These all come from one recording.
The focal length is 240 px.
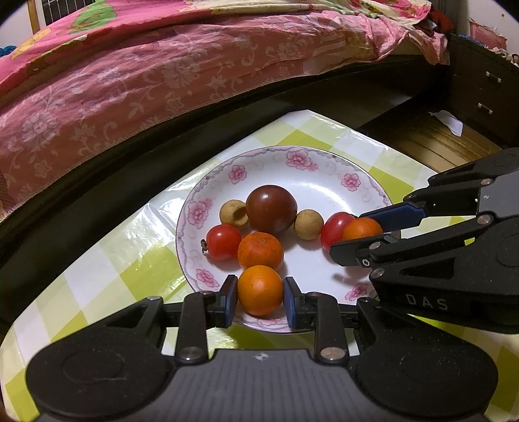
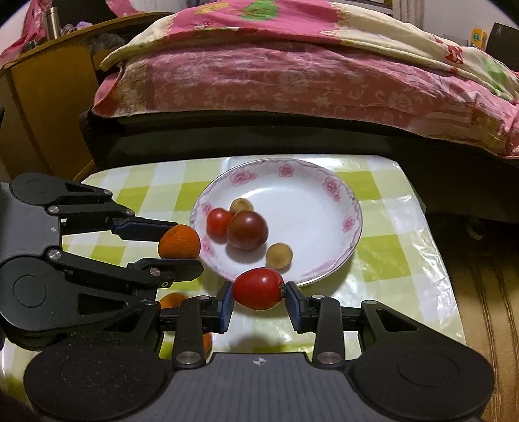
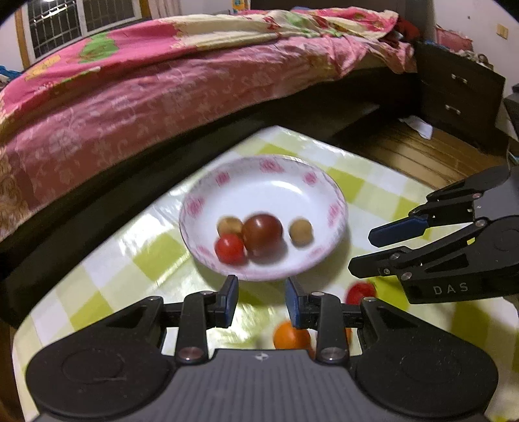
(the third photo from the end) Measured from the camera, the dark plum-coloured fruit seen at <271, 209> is 18.6 cm away.
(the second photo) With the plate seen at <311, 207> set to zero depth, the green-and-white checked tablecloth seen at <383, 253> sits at -4.2 cm.
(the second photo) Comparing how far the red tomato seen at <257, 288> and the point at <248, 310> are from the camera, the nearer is the red tomato seen at <257, 288>.
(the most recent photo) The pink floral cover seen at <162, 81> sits 26.9 cm from the camera.
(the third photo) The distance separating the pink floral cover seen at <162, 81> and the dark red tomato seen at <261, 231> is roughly 24.8 cm.
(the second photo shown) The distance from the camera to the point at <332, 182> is 27.7 cm.
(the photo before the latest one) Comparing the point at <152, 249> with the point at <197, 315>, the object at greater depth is the point at <152, 249>.
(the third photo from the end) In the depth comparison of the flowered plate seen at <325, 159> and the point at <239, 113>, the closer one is the flowered plate seen at <325, 159>.
